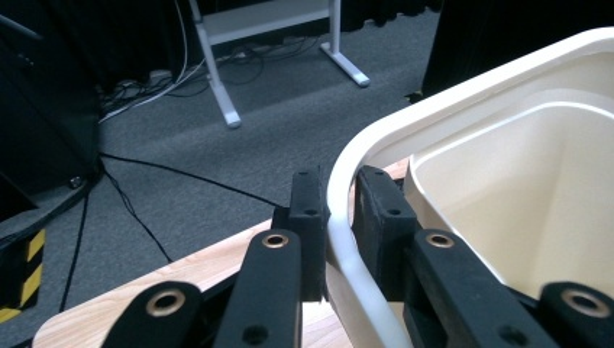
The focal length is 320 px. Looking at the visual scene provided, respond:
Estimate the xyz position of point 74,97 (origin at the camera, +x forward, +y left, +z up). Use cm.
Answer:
(137.0, 102.5, 33.8)

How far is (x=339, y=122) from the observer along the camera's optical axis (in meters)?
1.562

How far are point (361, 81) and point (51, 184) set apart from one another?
5.003 feet

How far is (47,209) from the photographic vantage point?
124.5 centimetres

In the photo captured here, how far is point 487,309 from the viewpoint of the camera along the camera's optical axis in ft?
0.169

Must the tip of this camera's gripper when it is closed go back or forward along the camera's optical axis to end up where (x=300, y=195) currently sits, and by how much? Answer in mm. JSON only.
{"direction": "back", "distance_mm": 23}

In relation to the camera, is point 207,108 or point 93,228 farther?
point 207,108

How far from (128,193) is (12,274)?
0.446 metres

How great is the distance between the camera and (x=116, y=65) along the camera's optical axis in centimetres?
175.6

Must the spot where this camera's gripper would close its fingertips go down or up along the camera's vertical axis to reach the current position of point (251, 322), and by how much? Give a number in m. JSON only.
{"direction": "down", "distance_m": 0.016}

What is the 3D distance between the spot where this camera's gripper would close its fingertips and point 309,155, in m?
1.315

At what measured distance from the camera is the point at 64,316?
40.7 centimetres

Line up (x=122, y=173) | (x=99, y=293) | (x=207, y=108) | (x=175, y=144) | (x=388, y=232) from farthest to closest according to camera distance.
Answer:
1. (x=207, y=108)
2. (x=175, y=144)
3. (x=122, y=173)
4. (x=99, y=293)
5. (x=388, y=232)

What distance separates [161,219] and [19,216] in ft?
1.781

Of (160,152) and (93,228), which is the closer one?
(93,228)

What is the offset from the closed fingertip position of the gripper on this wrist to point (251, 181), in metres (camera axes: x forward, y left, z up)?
(1.225, 0.250, -0.023)

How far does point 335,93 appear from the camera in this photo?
5.625 ft

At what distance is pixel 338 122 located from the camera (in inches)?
61.51

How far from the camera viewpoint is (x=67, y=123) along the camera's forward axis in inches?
47.55

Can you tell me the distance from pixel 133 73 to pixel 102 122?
1.255ft

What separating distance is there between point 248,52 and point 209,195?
3.650ft

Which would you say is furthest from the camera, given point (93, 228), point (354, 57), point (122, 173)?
point (354, 57)

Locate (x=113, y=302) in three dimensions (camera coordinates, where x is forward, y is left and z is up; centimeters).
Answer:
(41.6, 25.9, -17.0)

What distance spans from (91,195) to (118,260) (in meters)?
0.378

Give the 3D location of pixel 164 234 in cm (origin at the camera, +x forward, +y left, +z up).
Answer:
(119.0, 54.5, -22.5)

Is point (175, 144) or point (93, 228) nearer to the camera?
point (93, 228)

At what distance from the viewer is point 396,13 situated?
2249mm
